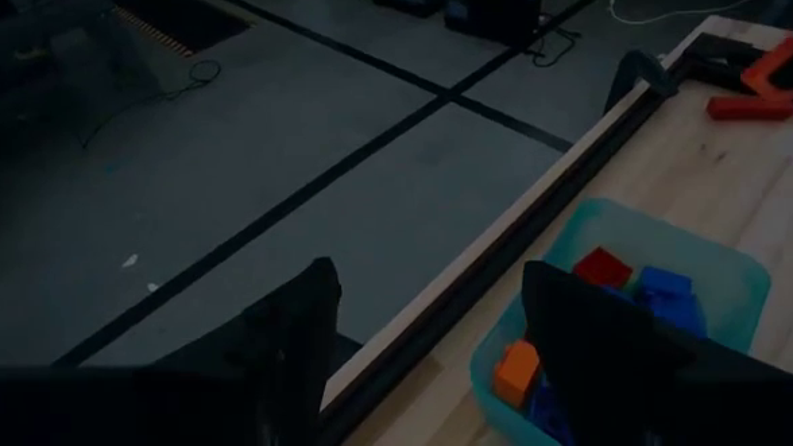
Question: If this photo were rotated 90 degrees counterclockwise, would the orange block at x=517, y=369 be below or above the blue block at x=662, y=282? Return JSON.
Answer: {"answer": "below"}

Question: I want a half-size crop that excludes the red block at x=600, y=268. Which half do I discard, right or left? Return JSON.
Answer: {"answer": "right"}

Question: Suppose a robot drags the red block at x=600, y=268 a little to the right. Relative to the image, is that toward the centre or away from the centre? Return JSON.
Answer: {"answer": "away from the centre"}

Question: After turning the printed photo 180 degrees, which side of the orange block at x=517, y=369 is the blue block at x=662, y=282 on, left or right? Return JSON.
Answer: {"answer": "left"}

